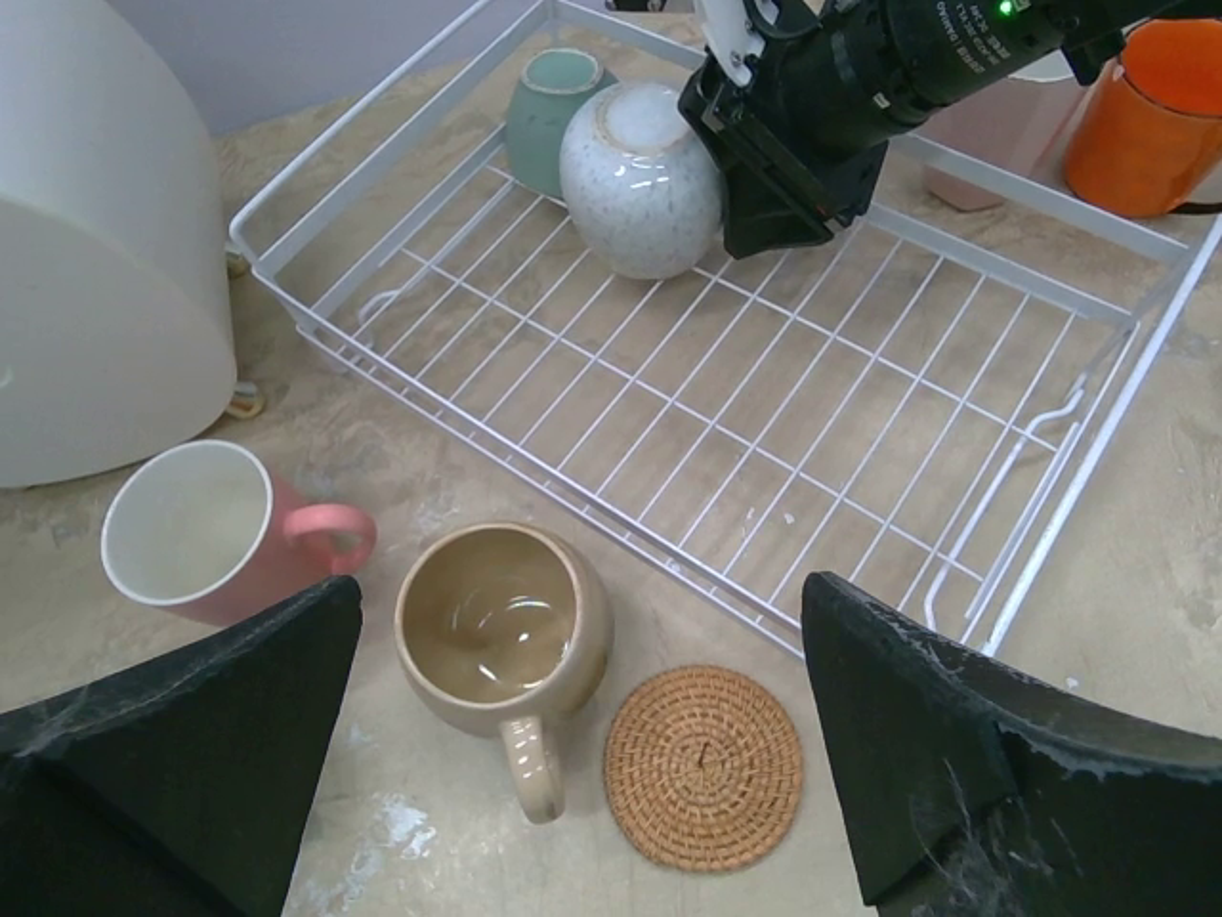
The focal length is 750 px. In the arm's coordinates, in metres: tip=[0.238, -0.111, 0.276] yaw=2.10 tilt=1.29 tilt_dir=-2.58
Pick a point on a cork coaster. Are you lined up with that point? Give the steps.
Cork coaster: at (703, 765)
Going straight down, the gripper lands at: (655, 737)
Gap right in the image ~ 0.025 m
Gap up in the image ~ -0.013 m
Image right, in the arm's axes = (cos(yaw), sin(yaw)) = (cos(2.10), sin(2.10)) = (-0.505, 0.863)
Image up, in the arm's axes = (-sin(yaw), cos(yaw)) = (-0.863, -0.505)
Move = gap right * image right + gap up * image up = 0.025 * (-0.505, 0.863) + (-0.013) * (-0.863, -0.505) = (-0.001, 0.028) m
Goal = tip + move = (0.238, -0.111) + (-0.001, 0.028) = (0.237, -0.083) m
Distance to move = sqrt((-0.001)**2 + 0.028**2) = 0.028 m
Lined up (within 0.02 m)? 0.028 >= 0.02, so no
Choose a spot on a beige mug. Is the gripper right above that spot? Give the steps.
Beige mug: at (501, 623)
Going straight down, the gripper lands at: (655, 737)
Gap right in the image ~ -0.077 m
Gap up in the image ~ 0.054 m
Image right, in the arm's axes = (cos(yaw), sin(yaw)) = (cos(2.10), sin(2.10)) = (-0.505, 0.863)
Image up, in the arm's axes = (-sin(yaw), cos(yaw)) = (-0.863, -0.505)
Move = gap right * image right + gap up * image up = -0.077 * (-0.505, 0.863) + 0.054 * (-0.863, -0.505) = (-0.008, -0.094) m
Goal = tip + move = (0.238, -0.111) + (-0.008, -0.094) = (0.230, -0.205) m
Distance to move = sqrt((-0.008)**2 + (-0.094)**2) = 0.094 m
Lined up (within 0.02 m)? 0.094 >= 0.02, so no
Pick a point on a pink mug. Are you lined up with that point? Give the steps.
Pink mug: at (191, 543)
Going straight down, the gripper lands at: (655, 737)
Gap right in the image ~ -0.234 m
Gap up in the image ~ 0.089 m
Image right, in the arm's axes = (cos(yaw), sin(yaw)) = (cos(2.10), sin(2.10)) = (-0.505, 0.863)
Image up, in the arm's axes = (-sin(yaw), cos(yaw)) = (-0.863, -0.505)
Move = gap right * image right + gap up * image up = -0.234 * (-0.505, 0.863) + 0.089 * (-0.863, -0.505) = (0.041, -0.247) m
Goal = tip + move = (0.238, -0.111) + (0.041, -0.247) = (0.279, -0.358) m
Distance to move = sqrt(0.041**2 + (-0.247)**2) = 0.250 m
Lined up (within 0.02 m)? 0.250 >= 0.02, so no
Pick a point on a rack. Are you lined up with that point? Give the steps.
Rack: at (804, 402)
Going straight down, the gripper lands at: (655, 737)
Gap right in the image ~ 0.096 m
Gap up in the image ~ 0.193 m
Image right, in the arm's axes = (cos(yaw), sin(yaw)) = (cos(2.10), sin(2.10)) = (-0.505, 0.863)
Image up, in the arm's axes = (-sin(yaw), cos(yaw)) = (-0.863, -0.505)
Move = gap right * image right + gap up * image up = 0.096 * (-0.505, 0.863) + 0.193 * (-0.863, -0.505) = (-0.215, -0.015) m
Goal = tip + move = (0.238, -0.111) + (-0.215, -0.015) = (0.023, -0.126) m
Distance to move = sqrt((-0.215)**2 + (-0.015)**2) = 0.216 m
Lined up (within 0.02 m)? 0.216 >= 0.02, so no
